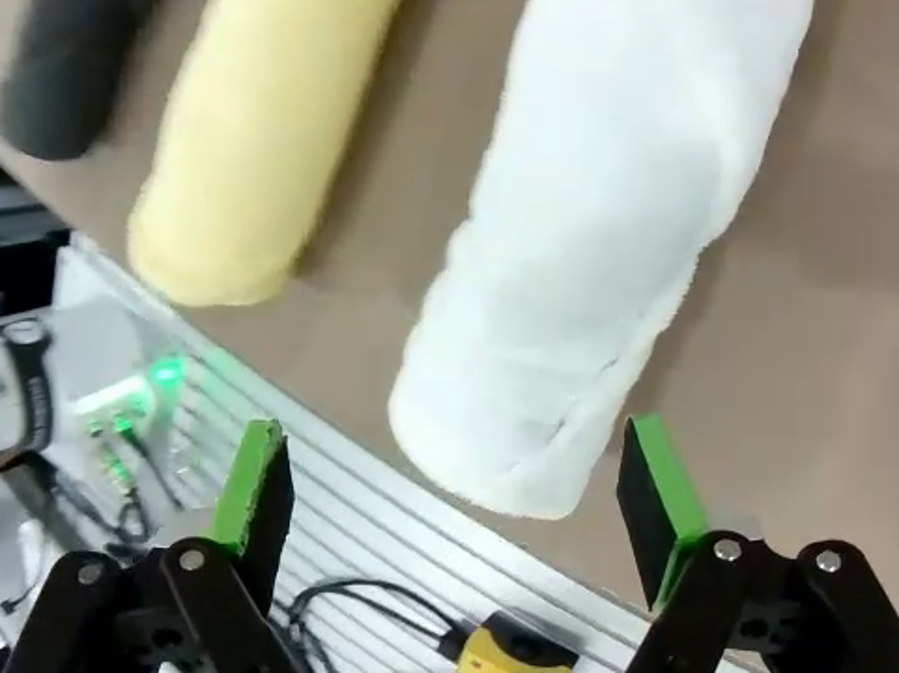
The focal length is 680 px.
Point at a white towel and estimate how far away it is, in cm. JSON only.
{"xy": [666, 15], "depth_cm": 16.2}
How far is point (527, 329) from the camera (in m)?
0.193
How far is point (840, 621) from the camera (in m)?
0.077
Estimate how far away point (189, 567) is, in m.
0.091
